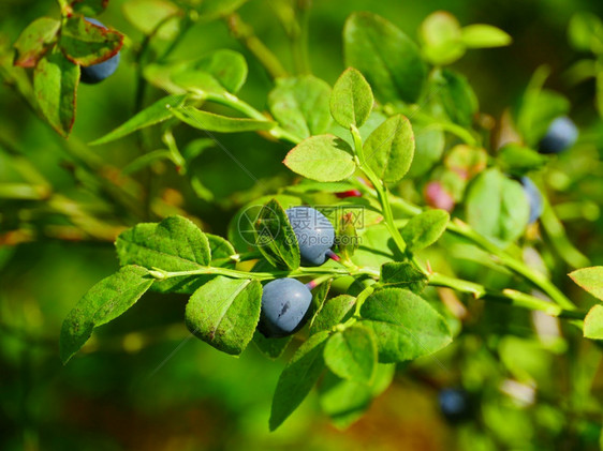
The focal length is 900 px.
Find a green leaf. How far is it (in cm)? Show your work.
Position in the image: (219, 121)
Edge pixels: (174, 115), (271, 128)
Apparent size = √((271 - 174)² + (128 - 115)²) = 98 px
Actual size ≈ 1.3 cm
Depth = focal length · actual size / apparent size = 900 · 1.3 / 98 = 11.9 cm
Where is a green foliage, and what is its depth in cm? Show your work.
Position in the image: (102, 306)
Edge pixels: (60, 345), (145, 269)
Apparent size = √((145 - 60)² + (345 - 269)²) = 114 px
Actual size ≈ 1.3 cm
Depth = focal length · actual size / apparent size = 900 · 1.3 / 114 = 10.3 cm
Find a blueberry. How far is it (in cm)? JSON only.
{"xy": [100, 68], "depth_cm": 13.3}
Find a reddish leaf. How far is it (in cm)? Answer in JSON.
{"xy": [35, 41], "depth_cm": 12.5}
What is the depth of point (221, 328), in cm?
10.6
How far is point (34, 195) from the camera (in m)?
0.179
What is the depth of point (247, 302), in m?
0.107
